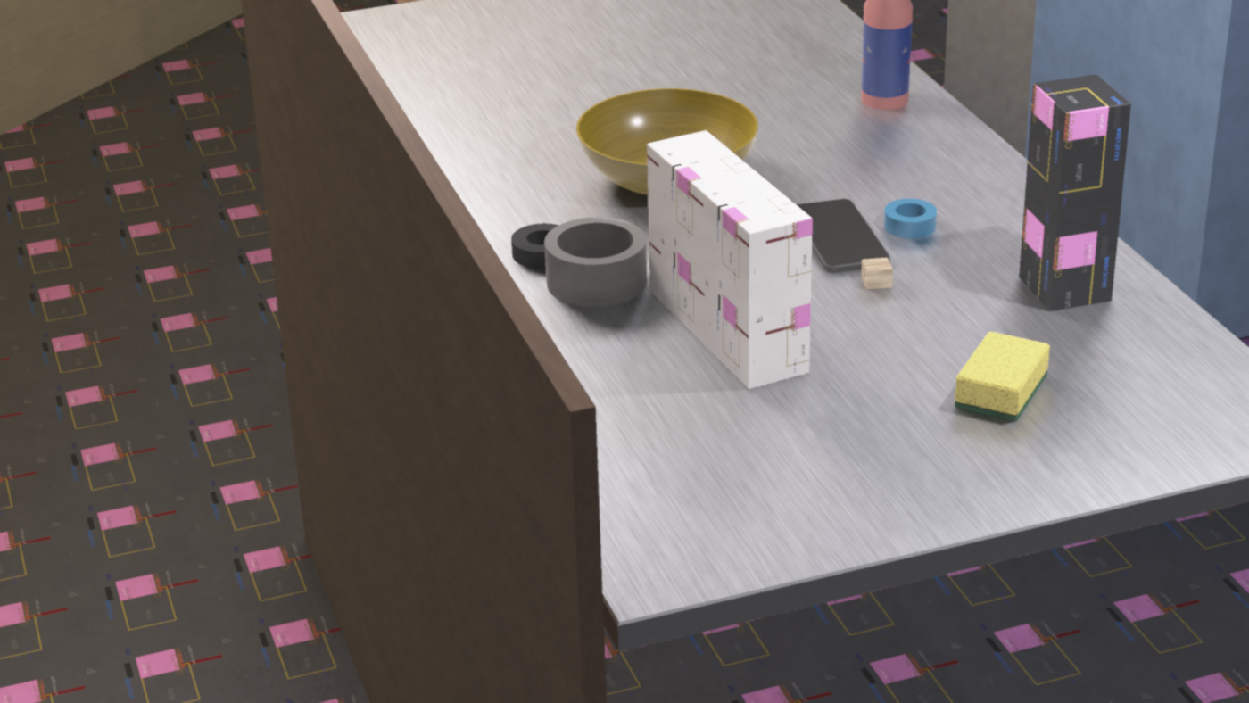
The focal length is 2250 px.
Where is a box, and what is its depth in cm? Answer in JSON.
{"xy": [1073, 191], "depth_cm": 212.9}
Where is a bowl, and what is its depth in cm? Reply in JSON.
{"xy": [656, 121], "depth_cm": 251.6}
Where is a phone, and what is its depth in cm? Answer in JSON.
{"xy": [841, 235], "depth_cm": 231.9}
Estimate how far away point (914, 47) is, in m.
4.783
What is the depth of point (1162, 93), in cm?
361.4
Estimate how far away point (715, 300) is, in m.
2.100
